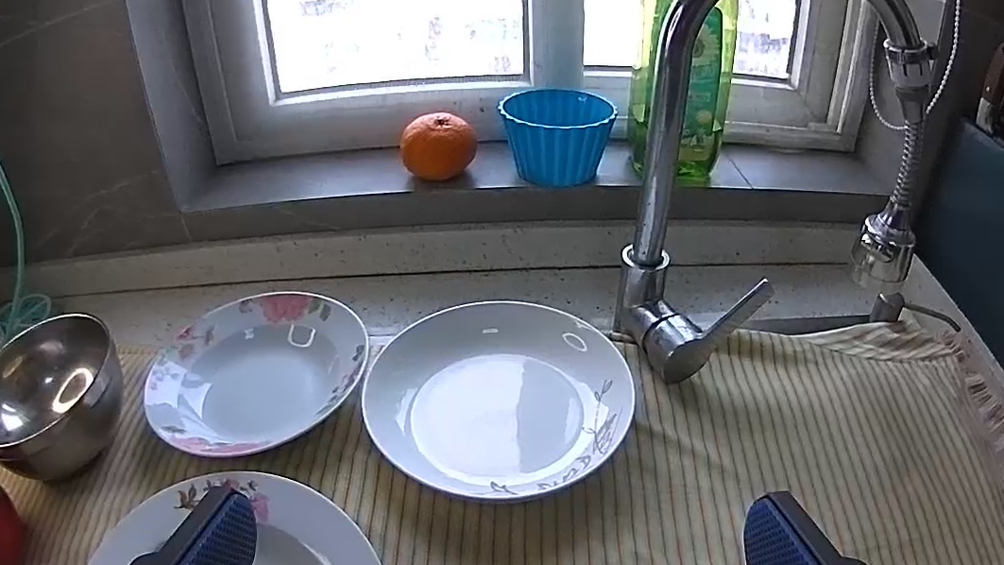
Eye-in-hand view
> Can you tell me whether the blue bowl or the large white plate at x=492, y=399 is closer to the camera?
large white plate
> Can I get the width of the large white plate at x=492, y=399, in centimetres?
18.0
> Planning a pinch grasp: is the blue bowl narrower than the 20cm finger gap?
Yes
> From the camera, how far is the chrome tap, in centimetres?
39.8
